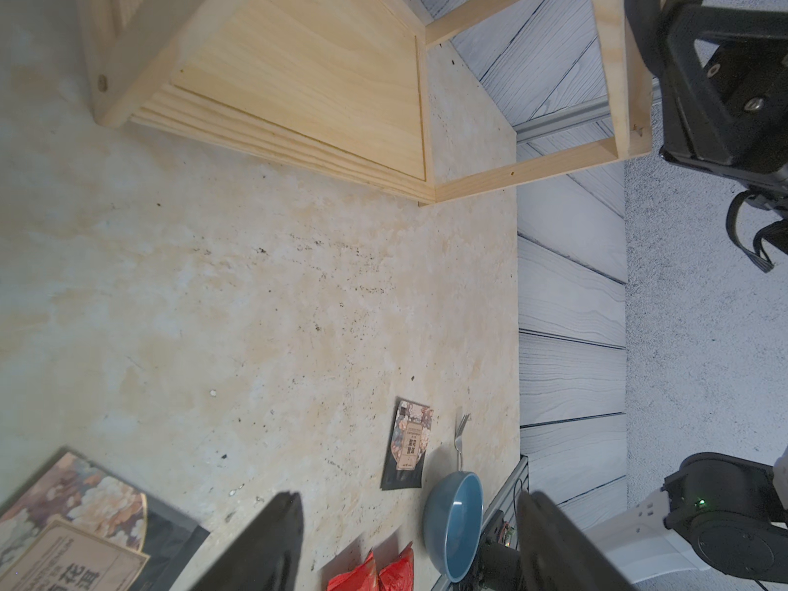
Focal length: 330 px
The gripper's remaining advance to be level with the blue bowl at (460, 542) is 20 centimetres.
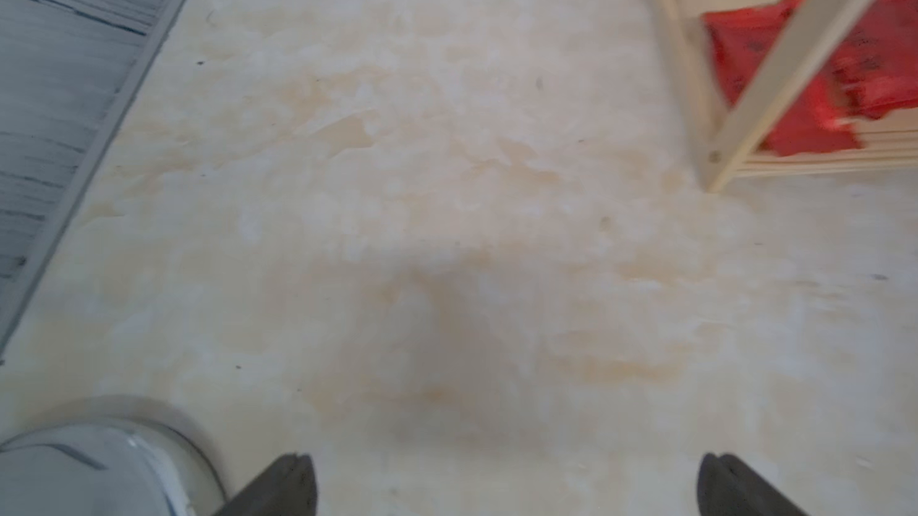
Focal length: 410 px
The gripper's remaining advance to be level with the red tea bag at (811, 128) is 16 centimetres.
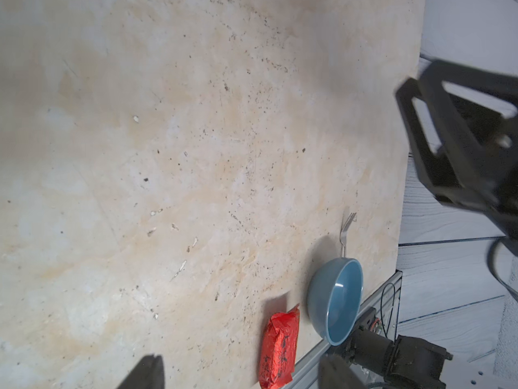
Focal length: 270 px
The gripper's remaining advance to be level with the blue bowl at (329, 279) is 22 centimetres.
